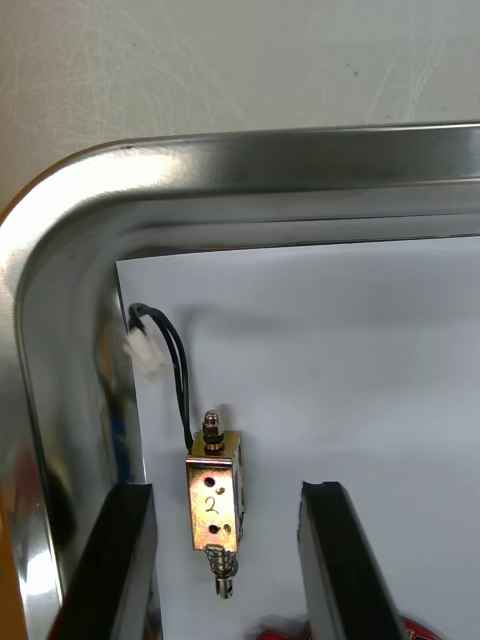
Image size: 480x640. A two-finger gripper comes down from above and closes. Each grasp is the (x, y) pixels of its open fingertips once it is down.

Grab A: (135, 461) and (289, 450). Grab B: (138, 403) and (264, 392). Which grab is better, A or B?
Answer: A

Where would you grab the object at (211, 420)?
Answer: [[152, 500], [272, 486]]

